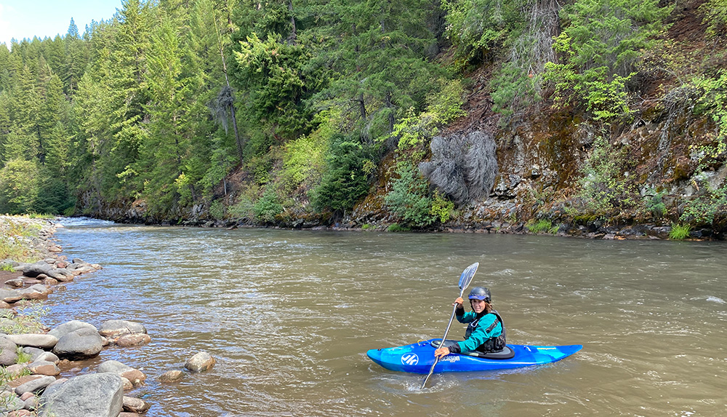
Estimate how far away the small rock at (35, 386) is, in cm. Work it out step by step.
Edges: (15, 392), (55, 379)
Physical size ~ 38.9 cm
Size in pixels = sqrt((55 - 15)**2 + (392 - 379)**2) = 42 px
Focal length ~ 430 px
Distance = focal length * physical size / size in pixels = 430 * 38.9 / 42 = 398.3 cm
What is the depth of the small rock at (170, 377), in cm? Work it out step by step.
Edges: (157, 377), (183, 375)
Physical size ~ 27.2 cm
Size in pixels = sqrt((183 - 157)**2 + (377 - 375)**2) = 26 px
Distance = focal length * physical size / size in pixels = 430 * 27.2 / 26 = 449.8 cm
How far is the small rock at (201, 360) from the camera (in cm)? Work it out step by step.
Edges: (184, 366), (214, 358)
Physical size ~ 34.1 cm
Size in pixels = sqrt((214 - 184)**2 + (366 - 358)**2) = 31 px
Distance = focal length * physical size / size in pixels = 430 * 34.1 / 31 = 473.0 cm
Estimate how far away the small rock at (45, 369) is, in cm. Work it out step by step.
Edges: (27, 366), (60, 369)
Physical size ~ 34.7 cm
Size in pixels = sqrt((60 - 27)**2 + (369 - 366)**2) = 33 px
Distance = focal length * physical size / size in pixels = 430 * 34.7 / 33 = 452.2 cm
